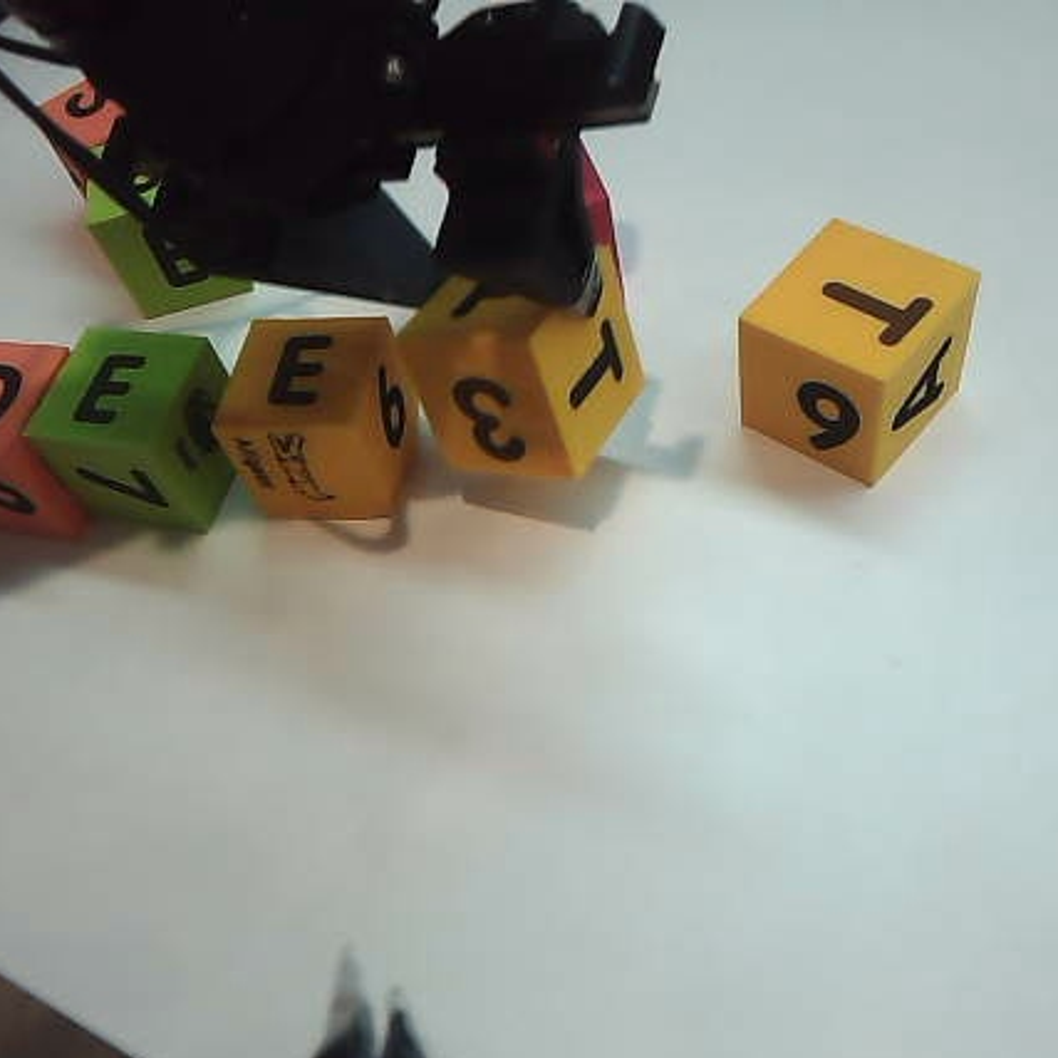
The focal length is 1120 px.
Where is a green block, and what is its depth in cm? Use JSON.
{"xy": [122, 427], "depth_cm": 37.5}
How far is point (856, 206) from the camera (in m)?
0.429
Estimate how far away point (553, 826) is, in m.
0.323
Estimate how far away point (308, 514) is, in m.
0.402
